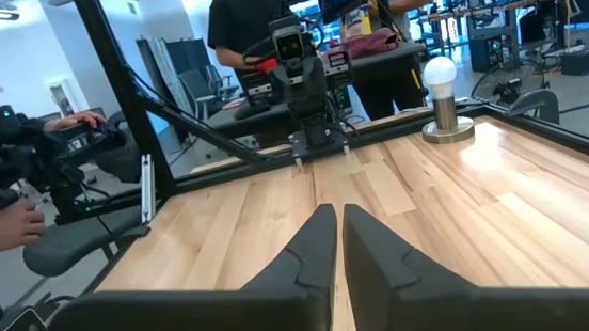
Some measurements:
point (80, 282) camera depth:
58 cm
farther object (point (75, 185) | point (195, 30)):
point (195, 30)
distance camera to point (355, 193):
55 cm
point (281, 114) observed depth:
107 cm
point (160, 21) compared to point (494, 12), nearer:
point (494, 12)
